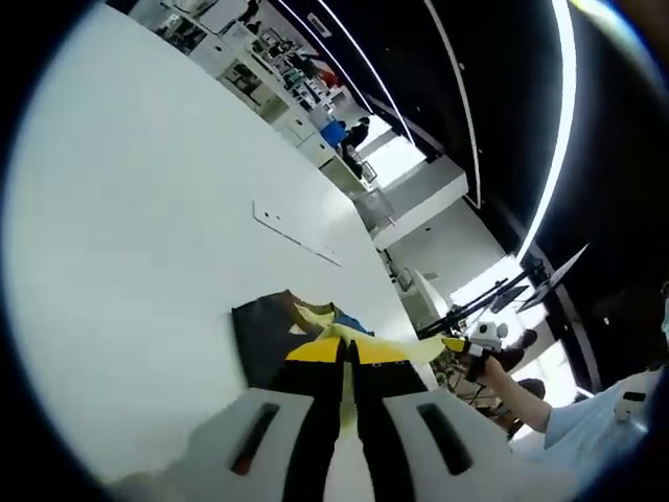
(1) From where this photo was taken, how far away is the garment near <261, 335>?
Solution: 0.22 metres
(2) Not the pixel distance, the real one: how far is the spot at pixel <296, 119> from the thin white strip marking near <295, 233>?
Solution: 1.96 metres
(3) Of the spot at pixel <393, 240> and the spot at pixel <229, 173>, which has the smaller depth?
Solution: The spot at pixel <229, 173>
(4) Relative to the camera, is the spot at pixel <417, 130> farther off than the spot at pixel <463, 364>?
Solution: Yes
